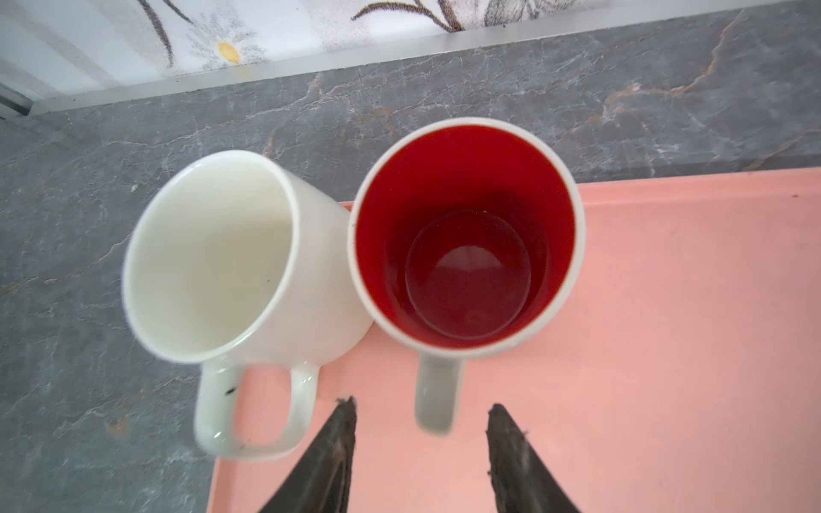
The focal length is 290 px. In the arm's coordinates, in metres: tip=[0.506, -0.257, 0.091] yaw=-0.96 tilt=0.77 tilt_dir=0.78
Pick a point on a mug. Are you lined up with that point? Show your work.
Mug: at (449, 264)
Where the gripper would land if lowered straight down: (423, 410)
Offset right in the image ≈ 0.010 m
Offset up in the image ≈ 0.066 m
Image right, in the arm's axes = (cos(yaw), sin(yaw)) = (cos(-0.96), sin(-0.96)) = (0.574, -0.819)
Image up, in the arm's axes = (-sin(yaw), cos(yaw)) = (0.819, 0.574)
Move = offset right * image right + offset up * image up = 0.010 * (0.574, -0.819) + 0.066 * (0.819, 0.574) = (0.060, 0.030) m
New position = tip + move = (0.506, -0.257) + (0.060, 0.030) = (0.566, -0.227) m
Length of the move = sqrt(0.060^2 + 0.030^2) = 0.067 m
Lined up (within 0.02 m)? 0.067 >= 0.02, so no
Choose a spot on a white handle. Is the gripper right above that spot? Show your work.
White handle: at (437, 380)
Where the gripper would land if lowered straight down: (423, 410)
Offset right in the image ≈ 0.006 m
Offset up in the image ≈ 0.010 m
Image right, in the arm's axes = (cos(yaw), sin(yaw)) = (cos(-0.96), sin(-0.96)) = (0.574, -0.819)
Image up, in the arm's axes = (-sin(yaw), cos(yaw)) = (0.819, 0.574)
Move = offset right * image right + offset up * image up = 0.006 * (0.574, -0.819) + 0.010 * (0.819, 0.574) = (0.012, 0.001) m
New position = tip + move = (0.506, -0.257) + (0.012, 0.001) = (0.518, -0.256) m
Length of the move = sqrt(0.012^2 + 0.001^2) = 0.012 m
Lined up (within 0.02 m)? 0.012 < 0.02, so yes
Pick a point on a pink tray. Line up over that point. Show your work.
Pink tray: at (663, 392)
Where the gripper would land if lowered straight down: (423, 410)
Offset right in the image ≈ 0.115 m
Offset up in the image ≈ -0.001 m
Image right, in the arm's axes = (cos(yaw), sin(yaw)) = (cos(-0.96), sin(-0.96)) = (0.574, -0.819)
Image up, in the arm's axes = (-sin(yaw), cos(yaw)) = (0.819, 0.574)
Move = offset right * image right + offset up * image up = 0.115 * (0.574, -0.819) + (-0.001) * (0.819, 0.574) = (0.065, -0.095) m
New position = tip + move = (0.506, -0.257) + (0.065, -0.095) = (0.571, -0.352) m
Length of the move = sqrt(0.065^2 + (-0.095)^2) = 0.115 m
Lined up already (within 0.02 m)? 0.115 >= 0.02, so no
